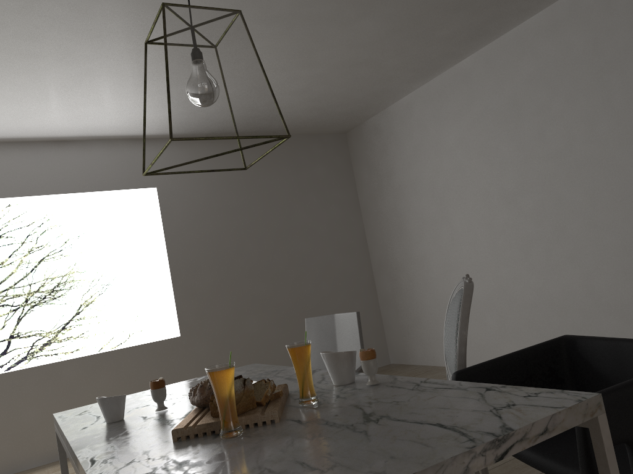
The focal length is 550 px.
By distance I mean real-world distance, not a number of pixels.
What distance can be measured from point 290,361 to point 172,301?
1.18m

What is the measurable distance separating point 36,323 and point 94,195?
112 cm

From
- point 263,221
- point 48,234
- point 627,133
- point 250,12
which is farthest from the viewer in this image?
point 263,221

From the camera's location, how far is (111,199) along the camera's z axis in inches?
189

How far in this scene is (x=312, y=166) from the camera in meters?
5.38

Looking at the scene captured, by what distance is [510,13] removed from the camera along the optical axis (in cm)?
351

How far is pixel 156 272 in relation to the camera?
16.0 feet

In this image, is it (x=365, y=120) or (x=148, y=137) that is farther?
(x=365, y=120)

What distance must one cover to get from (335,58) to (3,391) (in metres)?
3.27

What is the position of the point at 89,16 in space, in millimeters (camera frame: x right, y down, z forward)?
(-1100, -1073, 2662)

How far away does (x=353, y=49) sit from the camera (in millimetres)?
3606

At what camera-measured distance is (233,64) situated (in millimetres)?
1365

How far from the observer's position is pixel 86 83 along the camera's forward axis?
133 inches

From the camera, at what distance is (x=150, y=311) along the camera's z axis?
4811mm

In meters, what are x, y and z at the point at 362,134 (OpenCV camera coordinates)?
(0.45, -1.01, 5.40)

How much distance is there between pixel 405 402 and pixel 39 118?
3497mm

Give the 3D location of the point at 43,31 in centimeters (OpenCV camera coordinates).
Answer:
(-135, -102, 272)

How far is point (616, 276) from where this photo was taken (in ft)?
10.9

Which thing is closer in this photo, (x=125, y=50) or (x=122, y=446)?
(x=122, y=446)

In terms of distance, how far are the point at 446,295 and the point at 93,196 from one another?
305 cm

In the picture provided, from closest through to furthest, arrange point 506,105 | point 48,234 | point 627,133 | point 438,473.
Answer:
point 438,473
point 627,133
point 506,105
point 48,234

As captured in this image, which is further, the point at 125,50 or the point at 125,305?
the point at 125,305

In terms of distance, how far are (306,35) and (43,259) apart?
9.30 feet
